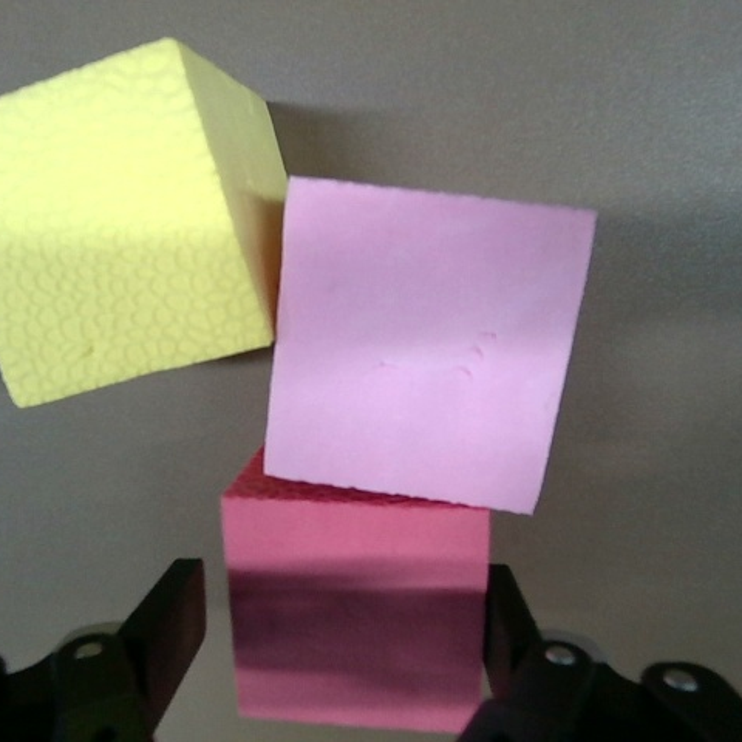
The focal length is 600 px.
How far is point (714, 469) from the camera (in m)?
0.182
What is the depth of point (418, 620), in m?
0.136
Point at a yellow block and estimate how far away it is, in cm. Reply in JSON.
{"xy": [107, 197], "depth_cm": 11.5}
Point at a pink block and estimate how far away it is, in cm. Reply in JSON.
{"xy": [359, 588], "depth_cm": 13.5}
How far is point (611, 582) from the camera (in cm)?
19.5
